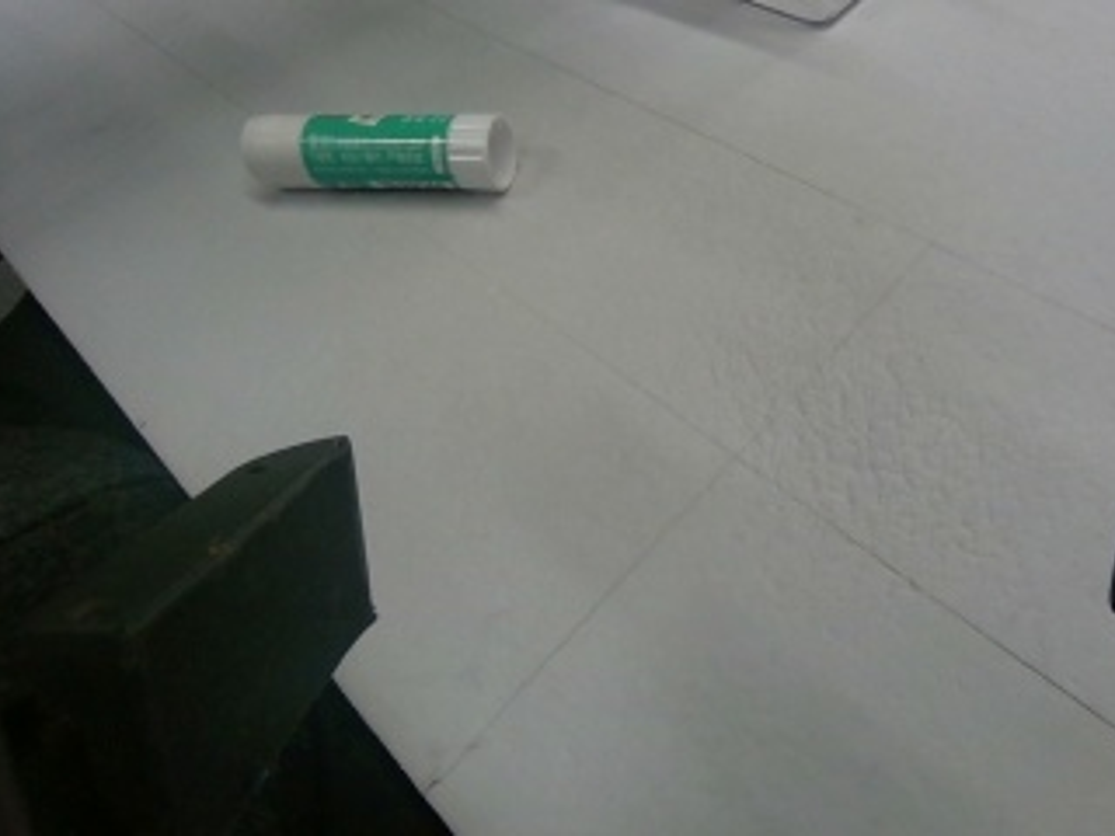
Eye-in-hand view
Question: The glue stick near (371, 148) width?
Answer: The glue stick near (371, 148) measures 2.4cm across.

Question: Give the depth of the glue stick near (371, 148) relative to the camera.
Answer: In this image, the depth of the glue stick near (371, 148) is roughly 25.7cm.

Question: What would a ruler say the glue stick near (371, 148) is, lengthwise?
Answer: The actual length of the glue stick near (371, 148) is close to 9.7cm.

